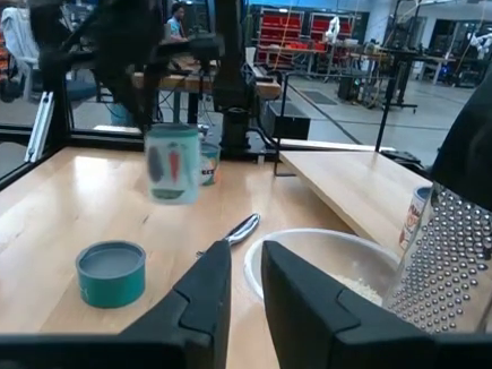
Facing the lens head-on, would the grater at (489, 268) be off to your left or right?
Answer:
left
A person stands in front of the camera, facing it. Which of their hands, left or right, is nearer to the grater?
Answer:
left
